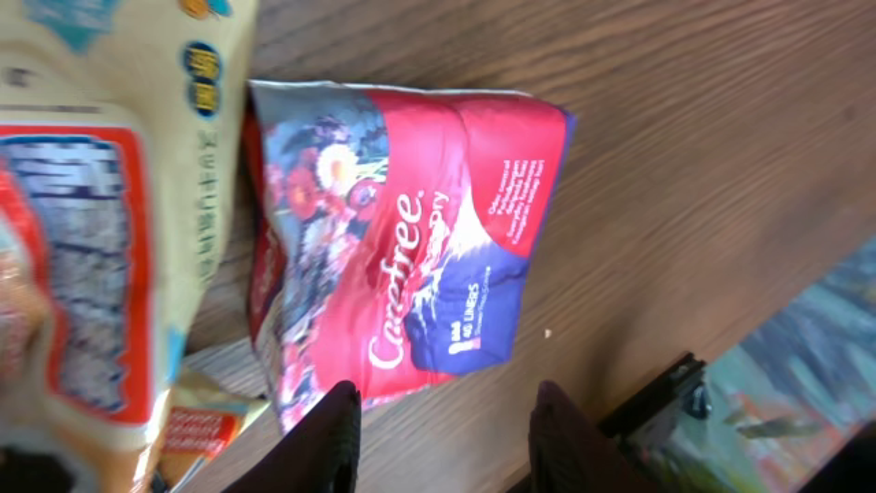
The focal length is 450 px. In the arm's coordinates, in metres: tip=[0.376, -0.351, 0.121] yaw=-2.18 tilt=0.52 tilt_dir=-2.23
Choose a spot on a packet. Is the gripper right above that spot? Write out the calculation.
Packet: at (405, 175)
Where the gripper would land: (335, 264)
Gap right in the picture ~ 0.026 m
Gap up in the picture ~ 0.027 m
Picture right, in the arm's axes = (cos(yaw), sin(yaw)) = (cos(-2.18), sin(-2.18)) = (-0.572, -0.820)
Picture up, in the arm's axes = (-sin(yaw), cos(yaw)) = (0.820, -0.572)
Move = gap right * picture right + gap up * picture up = 0.026 * (-0.572, -0.820) + 0.027 * (0.820, -0.572) = (0.007, -0.037) m
New position = tip + move = (0.376, -0.351) + (0.007, -0.037) = (0.383, -0.388) m
Distance to move = sqrt(0.007**2 + (-0.037)**2) = 0.038 m
Lined up (within 0.02 m)? 0.038 >= 0.02, so no
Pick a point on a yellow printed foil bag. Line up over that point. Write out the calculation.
Yellow printed foil bag: at (123, 69)
Where the gripper would land: (335, 264)
Gap right in the picture ~ -0.044 m
Gap up in the picture ~ 0.062 m
Picture right, in the arm's axes = (cos(yaw), sin(yaw)) = (cos(-2.18), sin(-2.18)) = (-0.572, -0.820)
Picture up, in the arm's axes = (-sin(yaw), cos(yaw)) = (0.820, -0.572)
Move = gap right * picture right + gap up * picture up = -0.044 * (-0.572, -0.820) + 0.062 * (0.820, -0.572) = (0.076, 0.001) m
New position = tip + move = (0.376, -0.351) + (0.076, 0.001) = (0.452, -0.350) m
Distance to move = sqrt(0.076**2 + 0.001**2) = 0.076 m
Already lined up (within 0.02 m)? 0.076 >= 0.02, so no
